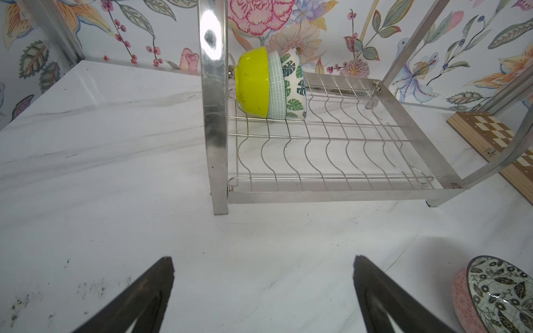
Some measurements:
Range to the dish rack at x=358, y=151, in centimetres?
39.4cm

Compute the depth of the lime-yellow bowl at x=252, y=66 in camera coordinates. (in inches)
11.5in

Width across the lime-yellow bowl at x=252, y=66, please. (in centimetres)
5.5cm

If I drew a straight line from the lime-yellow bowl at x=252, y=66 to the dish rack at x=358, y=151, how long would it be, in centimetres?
26.7cm

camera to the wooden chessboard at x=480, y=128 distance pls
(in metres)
0.463m

